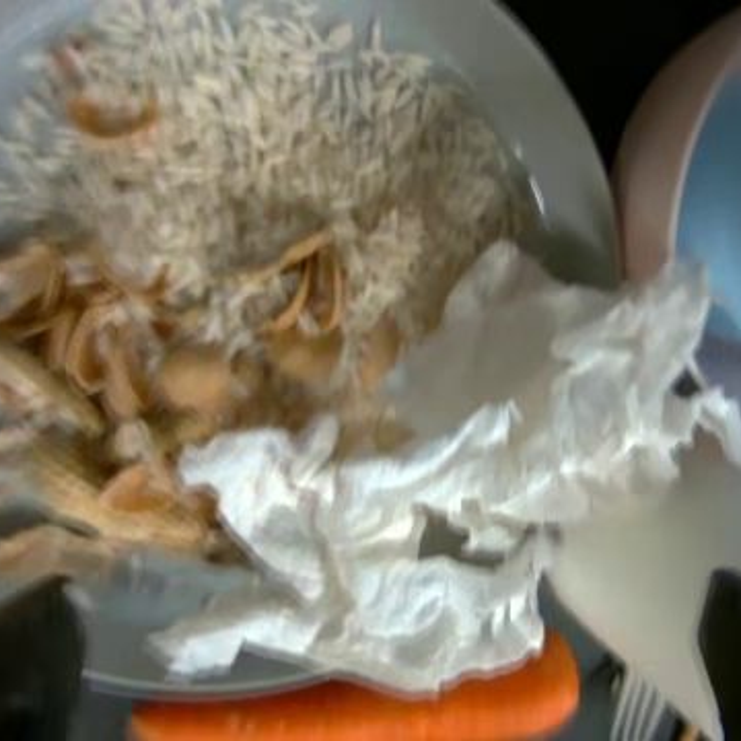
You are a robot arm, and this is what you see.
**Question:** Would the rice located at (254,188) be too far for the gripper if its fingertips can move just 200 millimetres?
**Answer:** no

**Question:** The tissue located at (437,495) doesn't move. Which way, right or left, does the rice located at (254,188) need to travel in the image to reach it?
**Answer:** right

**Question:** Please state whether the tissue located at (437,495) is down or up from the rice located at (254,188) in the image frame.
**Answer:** down

